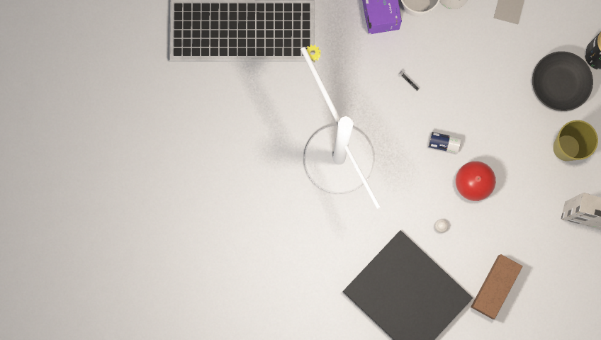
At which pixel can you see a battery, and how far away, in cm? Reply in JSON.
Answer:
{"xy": [444, 142], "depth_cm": 245.9}

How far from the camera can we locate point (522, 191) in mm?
2478

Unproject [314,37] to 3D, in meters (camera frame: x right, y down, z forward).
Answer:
(0.029, -0.274, 2.509)

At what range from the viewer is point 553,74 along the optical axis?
2.505 meters

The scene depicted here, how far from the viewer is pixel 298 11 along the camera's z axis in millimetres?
2515

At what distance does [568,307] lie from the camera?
8.030 feet

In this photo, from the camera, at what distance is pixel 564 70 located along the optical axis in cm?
250.6

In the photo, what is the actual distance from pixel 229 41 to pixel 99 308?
608 mm

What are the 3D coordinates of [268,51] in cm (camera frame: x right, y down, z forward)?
(-6.7, -24.5, 250.2)

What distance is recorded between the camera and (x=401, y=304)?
2.426 metres

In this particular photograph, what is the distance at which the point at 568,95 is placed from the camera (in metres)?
2.499

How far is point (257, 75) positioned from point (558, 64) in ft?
2.043

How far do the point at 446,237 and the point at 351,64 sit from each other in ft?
1.341

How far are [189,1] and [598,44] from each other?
0.837m

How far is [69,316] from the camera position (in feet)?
8.045
